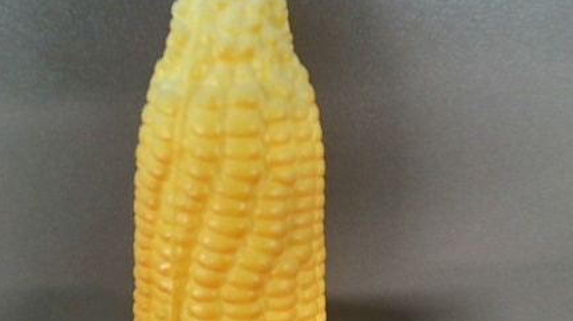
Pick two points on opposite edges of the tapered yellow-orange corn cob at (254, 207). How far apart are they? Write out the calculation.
Actual span ≈ 4.2 cm
Opposite edges: (134, 207), (323, 207)
Apparent span = 323 - 134 = 189 px
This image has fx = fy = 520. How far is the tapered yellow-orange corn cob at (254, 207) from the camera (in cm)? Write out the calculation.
Depth = focal length · actual span / apparent span = 520 · 4.2 / 189 = 11.6 cm
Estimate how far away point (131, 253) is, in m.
0.152
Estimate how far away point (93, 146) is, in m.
0.140
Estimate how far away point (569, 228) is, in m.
0.144
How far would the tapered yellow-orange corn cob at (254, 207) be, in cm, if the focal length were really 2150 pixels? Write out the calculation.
Depth = focal length · actual span / apparent span = 2150 · 4.2 / 189 = 47.8 cm
